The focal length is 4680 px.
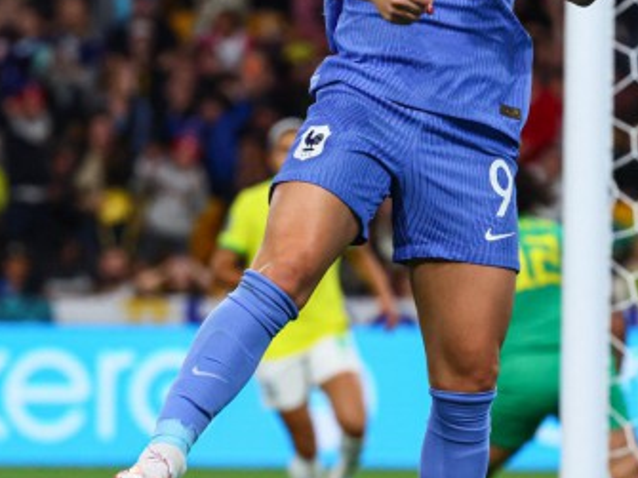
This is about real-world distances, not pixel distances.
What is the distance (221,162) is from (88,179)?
96 centimetres

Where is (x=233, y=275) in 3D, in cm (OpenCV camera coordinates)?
(-37, 16, 2032)

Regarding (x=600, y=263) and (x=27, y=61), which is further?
(x=27, y=61)

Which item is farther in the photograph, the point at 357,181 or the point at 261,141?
the point at 261,141

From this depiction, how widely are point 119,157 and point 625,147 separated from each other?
6.26 m

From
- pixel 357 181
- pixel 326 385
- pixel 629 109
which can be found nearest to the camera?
pixel 357 181

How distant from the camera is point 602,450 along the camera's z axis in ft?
38.8

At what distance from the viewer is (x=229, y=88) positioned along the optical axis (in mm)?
32293

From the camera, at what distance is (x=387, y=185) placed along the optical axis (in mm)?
9046

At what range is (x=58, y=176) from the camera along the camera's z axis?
31.7 metres

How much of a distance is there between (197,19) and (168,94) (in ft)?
6.35

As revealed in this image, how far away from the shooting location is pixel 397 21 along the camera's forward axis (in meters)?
8.28

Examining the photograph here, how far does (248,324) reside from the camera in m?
8.52

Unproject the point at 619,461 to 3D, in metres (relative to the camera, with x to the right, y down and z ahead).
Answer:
(0.99, 0.73, 15.32)

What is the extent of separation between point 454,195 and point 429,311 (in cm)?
28

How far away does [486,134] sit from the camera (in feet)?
30.5

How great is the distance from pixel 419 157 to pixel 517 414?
6.09m

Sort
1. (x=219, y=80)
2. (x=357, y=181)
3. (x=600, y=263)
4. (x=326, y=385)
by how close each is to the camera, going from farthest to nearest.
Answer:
1. (x=219, y=80)
2. (x=326, y=385)
3. (x=600, y=263)
4. (x=357, y=181)

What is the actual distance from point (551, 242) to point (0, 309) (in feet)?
43.0

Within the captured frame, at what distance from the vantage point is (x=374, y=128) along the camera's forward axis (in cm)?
897

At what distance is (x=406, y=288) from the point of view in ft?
94.1

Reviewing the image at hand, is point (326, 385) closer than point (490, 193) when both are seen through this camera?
No

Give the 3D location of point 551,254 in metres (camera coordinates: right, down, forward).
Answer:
(0.76, 0.05, 15.36)
